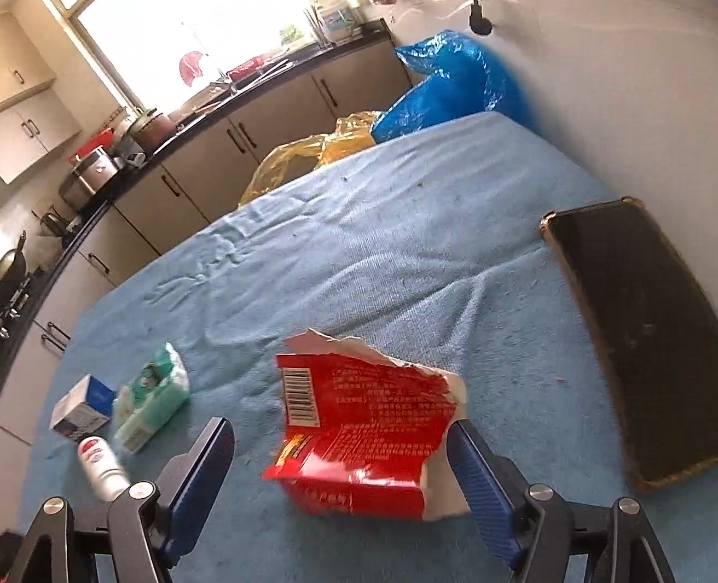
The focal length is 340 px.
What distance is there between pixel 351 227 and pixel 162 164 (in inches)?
54.05

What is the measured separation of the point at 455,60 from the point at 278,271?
0.53 meters

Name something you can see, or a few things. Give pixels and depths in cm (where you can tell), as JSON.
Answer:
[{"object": "black phone", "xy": [652, 349]}, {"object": "torn red wrapper", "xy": [367, 436], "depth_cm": 13.2}]

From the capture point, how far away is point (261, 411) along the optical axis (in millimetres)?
174

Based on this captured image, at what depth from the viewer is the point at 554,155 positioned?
0.23m

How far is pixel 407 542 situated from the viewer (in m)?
0.10

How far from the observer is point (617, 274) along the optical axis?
13.6 cm

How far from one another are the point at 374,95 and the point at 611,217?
1242 millimetres

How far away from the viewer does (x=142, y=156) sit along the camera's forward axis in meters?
1.48

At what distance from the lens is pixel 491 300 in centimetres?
16.8

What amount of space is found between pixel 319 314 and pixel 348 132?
1.858ft

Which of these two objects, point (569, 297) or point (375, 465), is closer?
point (375, 465)

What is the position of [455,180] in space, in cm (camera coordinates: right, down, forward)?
(7.8, -9.0, 25.3)

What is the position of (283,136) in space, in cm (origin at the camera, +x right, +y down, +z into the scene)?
(-29.4, -63.3, 123.5)

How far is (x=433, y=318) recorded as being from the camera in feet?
0.57

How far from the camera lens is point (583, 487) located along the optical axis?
3.60 inches

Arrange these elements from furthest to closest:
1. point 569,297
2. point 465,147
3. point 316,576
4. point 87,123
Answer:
point 87,123
point 465,147
point 569,297
point 316,576

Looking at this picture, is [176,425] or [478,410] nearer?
[478,410]
